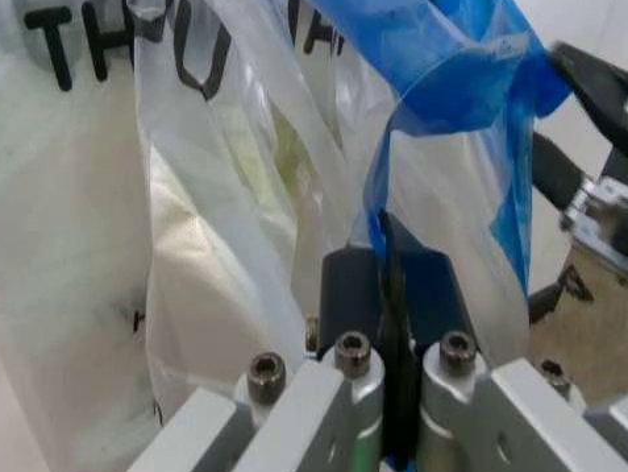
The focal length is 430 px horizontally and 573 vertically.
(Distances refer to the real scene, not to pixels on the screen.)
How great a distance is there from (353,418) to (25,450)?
387 mm

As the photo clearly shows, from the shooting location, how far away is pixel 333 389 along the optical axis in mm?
78

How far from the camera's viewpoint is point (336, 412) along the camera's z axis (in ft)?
0.26

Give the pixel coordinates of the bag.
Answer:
(238,185)

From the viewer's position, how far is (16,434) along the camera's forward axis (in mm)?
355

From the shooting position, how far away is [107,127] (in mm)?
232

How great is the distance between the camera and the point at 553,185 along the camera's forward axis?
0.24 metres

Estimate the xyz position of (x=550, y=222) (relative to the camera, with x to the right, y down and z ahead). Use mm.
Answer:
(337, -15, 582)

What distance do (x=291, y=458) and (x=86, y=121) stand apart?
20.6cm

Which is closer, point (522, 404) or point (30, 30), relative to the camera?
point (522, 404)

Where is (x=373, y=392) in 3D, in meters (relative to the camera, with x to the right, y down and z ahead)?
(0.012, 0.024, 0.087)

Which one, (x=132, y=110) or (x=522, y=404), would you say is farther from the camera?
(x=132, y=110)

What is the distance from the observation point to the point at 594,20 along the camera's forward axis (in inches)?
16.50

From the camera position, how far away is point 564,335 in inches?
26.91

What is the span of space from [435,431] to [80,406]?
0.27 metres

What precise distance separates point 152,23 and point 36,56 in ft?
0.17

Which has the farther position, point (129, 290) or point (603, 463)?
point (129, 290)

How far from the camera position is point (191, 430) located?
7.4cm
